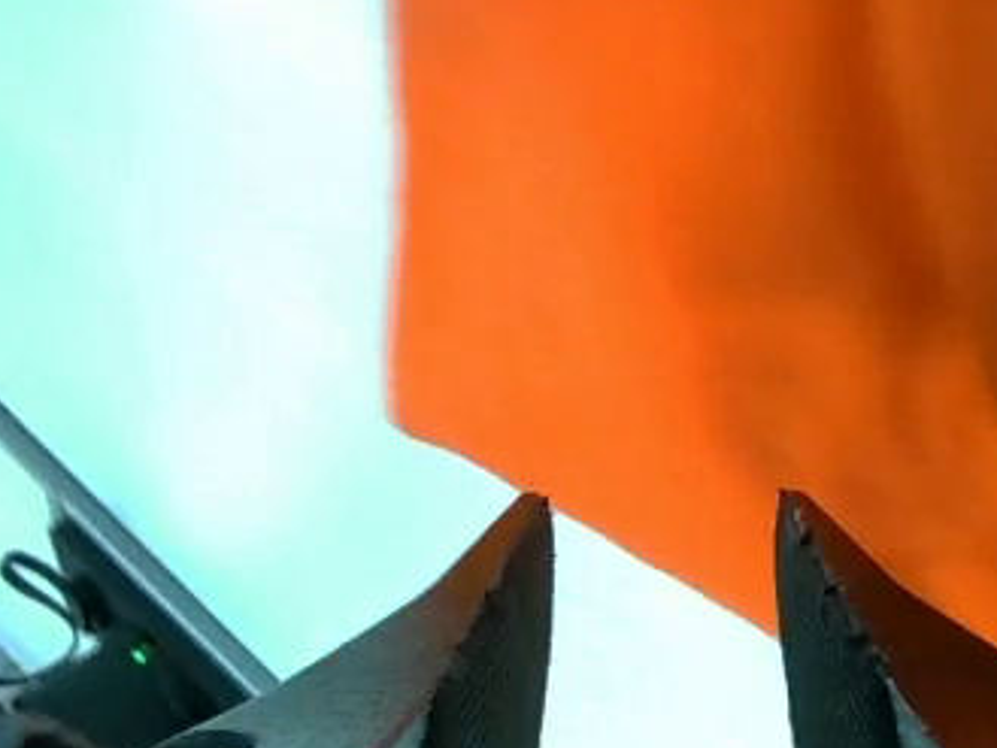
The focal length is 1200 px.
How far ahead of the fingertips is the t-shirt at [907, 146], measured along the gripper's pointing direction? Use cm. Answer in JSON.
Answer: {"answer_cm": 4.8}
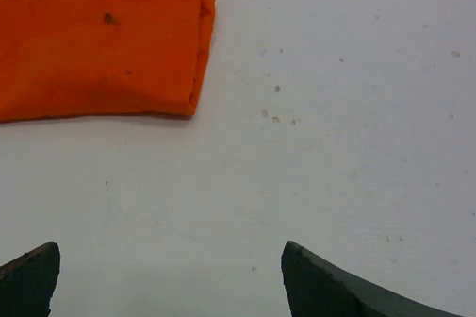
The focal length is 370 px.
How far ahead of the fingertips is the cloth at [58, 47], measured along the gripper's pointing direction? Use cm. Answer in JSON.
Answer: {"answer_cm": 25.1}
